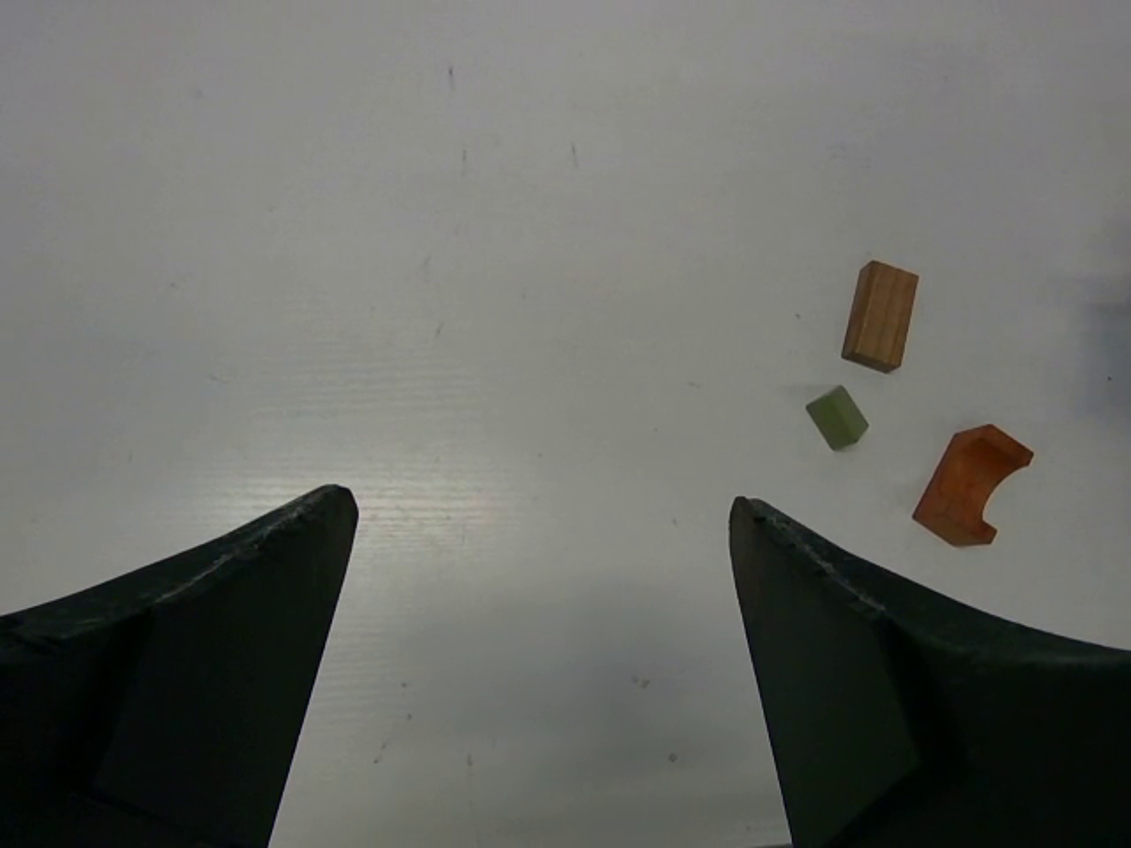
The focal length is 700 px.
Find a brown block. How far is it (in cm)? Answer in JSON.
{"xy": [886, 290], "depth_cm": 39.7}
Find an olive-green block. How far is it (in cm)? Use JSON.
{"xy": [834, 410], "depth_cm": 38.4}
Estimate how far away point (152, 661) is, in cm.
8.0
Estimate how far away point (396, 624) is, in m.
0.343
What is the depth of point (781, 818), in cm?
34.6
